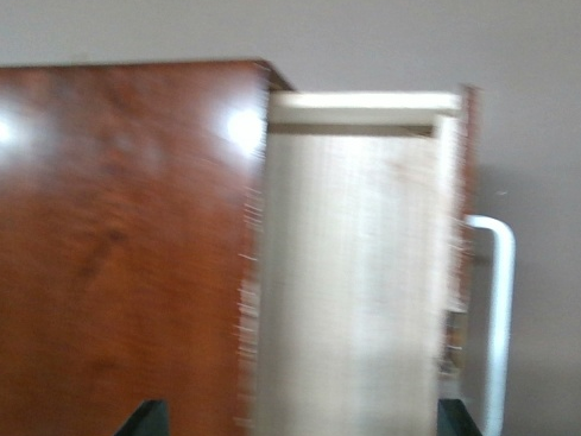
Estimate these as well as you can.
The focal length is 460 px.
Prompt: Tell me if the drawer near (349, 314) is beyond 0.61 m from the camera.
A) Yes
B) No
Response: B) No

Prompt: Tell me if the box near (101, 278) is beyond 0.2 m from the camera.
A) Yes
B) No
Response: A) Yes

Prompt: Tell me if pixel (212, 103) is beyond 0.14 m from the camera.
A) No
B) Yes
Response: B) Yes

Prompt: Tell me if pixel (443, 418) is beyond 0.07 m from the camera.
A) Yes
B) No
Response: A) Yes

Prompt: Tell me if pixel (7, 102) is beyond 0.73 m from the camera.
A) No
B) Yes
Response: A) No

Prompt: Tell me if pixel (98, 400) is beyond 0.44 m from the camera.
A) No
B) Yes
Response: A) No

